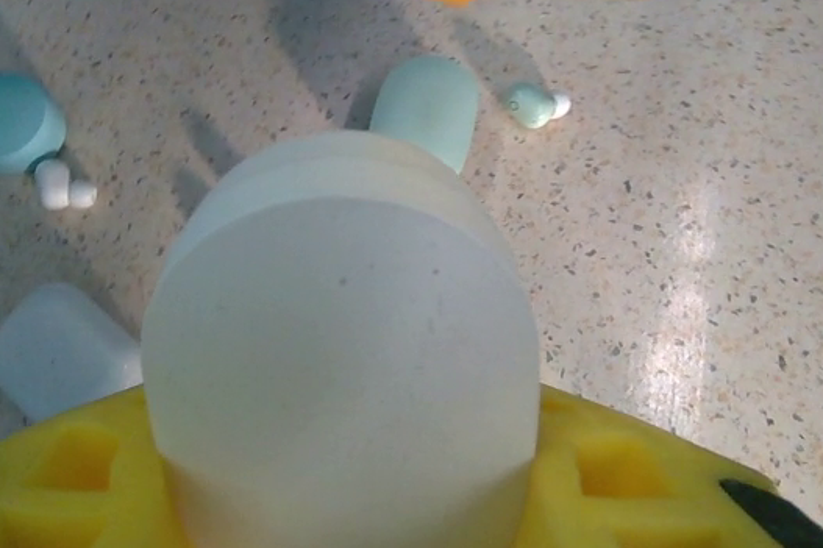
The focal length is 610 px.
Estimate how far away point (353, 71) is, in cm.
27.7
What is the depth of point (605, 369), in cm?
23.0
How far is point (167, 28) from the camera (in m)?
0.29
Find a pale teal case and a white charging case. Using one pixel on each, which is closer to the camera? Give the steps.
Pale teal case: at (427, 106), depth ≈ 24.0 cm
White charging case: at (344, 361), depth ≈ 6.0 cm
Comparison: 6.0 < 24.0
Closer: white charging case
